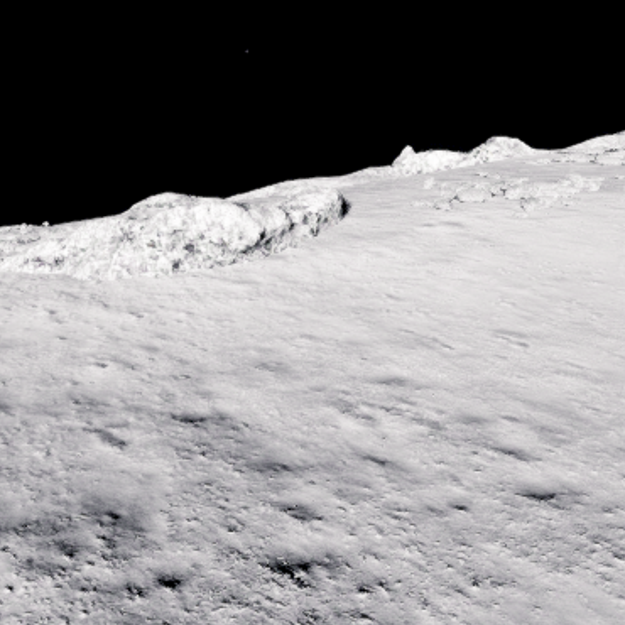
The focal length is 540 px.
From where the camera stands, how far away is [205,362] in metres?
12.8

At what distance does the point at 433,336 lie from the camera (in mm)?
14537

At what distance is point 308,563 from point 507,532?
9.09 feet

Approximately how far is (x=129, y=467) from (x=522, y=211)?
21393 mm

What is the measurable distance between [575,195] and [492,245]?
8433 mm

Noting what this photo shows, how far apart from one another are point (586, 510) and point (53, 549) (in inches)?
283

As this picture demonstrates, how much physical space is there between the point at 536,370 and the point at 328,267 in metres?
9.35

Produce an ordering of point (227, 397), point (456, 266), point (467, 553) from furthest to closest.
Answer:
1. point (456, 266)
2. point (227, 397)
3. point (467, 553)

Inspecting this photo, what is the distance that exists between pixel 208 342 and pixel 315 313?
3667mm

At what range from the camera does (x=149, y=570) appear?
6.23 m

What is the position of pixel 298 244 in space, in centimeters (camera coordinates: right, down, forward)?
(-69, -301, 2318)

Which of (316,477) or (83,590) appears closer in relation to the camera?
(83,590)

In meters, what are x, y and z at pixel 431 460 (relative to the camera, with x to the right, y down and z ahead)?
(1.90, 2.38, 9.19)

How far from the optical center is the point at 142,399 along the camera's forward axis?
10797 mm

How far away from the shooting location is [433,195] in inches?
1142

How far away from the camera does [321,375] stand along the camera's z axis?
40.2 feet

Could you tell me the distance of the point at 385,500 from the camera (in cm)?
800

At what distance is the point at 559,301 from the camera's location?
16833 millimetres

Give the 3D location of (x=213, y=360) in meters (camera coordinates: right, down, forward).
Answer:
(-2.41, 1.12, 12.96)

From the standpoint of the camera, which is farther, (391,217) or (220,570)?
(391,217)

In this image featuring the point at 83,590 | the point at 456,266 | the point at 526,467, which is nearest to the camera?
the point at 83,590

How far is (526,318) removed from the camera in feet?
51.7
